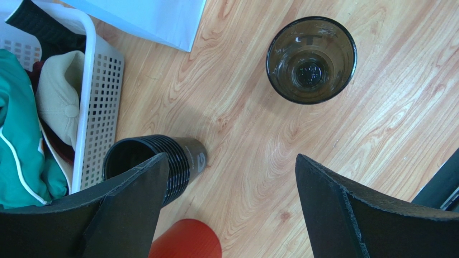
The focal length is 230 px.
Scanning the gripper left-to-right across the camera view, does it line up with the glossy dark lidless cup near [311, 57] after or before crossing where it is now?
After
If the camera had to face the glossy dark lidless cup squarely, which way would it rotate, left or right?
Right
